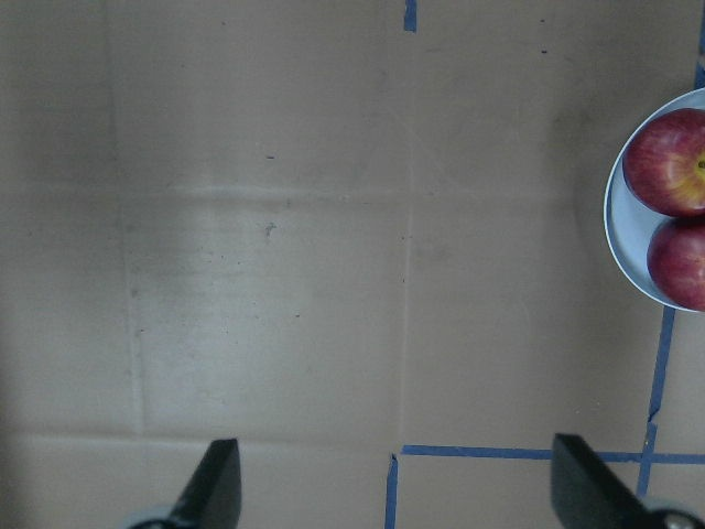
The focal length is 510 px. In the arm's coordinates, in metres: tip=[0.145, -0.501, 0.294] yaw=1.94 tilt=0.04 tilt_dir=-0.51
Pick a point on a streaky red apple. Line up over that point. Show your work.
Streaky red apple: pixel (664, 157)
Going straight down, the gripper lands at: (381, 288)
Offset right in the image ≈ 0.197 m
Offset up in the image ≈ 0.102 m
Image right, in the arm's axes = (cos(yaw), sin(yaw)) = (cos(1.94), sin(1.94)) = (-0.361, 0.933)
Image up, in the arm's axes = (-sin(yaw), cos(yaw)) = (-0.933, -0.361)
Move = offset right · image right + offset up · image up = 0.197 · (-0.361, 0.933) + 0.102 · (-0.933, -0.361) = (-0.166, 0.147) m
Goal = tip + move = (0.145, -0.501) + (-0.166, 0.147) = (-0.021, -0.354) m
Length of the move = √((-0.166)² + 0.147²) = 0.222 m
Already lined up (within 0.02 m)? 0.222 ≥ 0.02, so no
